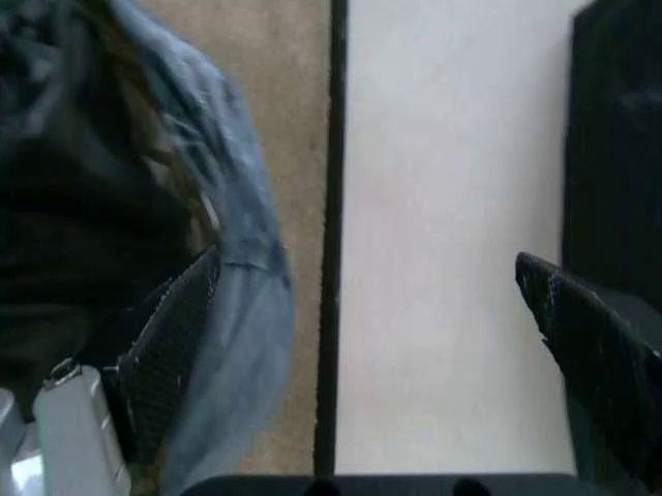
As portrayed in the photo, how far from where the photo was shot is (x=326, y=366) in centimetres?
55.6

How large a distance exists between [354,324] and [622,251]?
35.0cm

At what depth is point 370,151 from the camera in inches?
20.27

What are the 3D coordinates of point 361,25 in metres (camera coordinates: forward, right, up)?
(0.573, 0.060, 0.286)

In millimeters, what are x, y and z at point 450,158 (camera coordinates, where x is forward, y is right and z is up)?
(376, 139, 76)

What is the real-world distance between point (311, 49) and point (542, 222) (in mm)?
483

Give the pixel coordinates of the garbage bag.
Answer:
(93, 197)

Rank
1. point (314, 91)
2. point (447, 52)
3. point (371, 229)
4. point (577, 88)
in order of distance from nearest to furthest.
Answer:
point (577, 88)
point (447, 52)
point (371, 229)
point (314, 91)

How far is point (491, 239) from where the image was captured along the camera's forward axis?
32.0 centimetres

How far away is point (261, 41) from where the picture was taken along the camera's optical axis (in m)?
0.58

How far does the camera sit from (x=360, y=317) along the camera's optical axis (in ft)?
1.62

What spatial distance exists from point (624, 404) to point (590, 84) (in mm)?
227

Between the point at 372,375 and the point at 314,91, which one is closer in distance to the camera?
the point at 372,375

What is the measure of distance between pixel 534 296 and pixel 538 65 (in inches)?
10.35

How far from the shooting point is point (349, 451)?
0.48 metres

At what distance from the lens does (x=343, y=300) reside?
540 mm

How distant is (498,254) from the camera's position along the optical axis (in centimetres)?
31.1

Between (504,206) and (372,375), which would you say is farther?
(372,375)
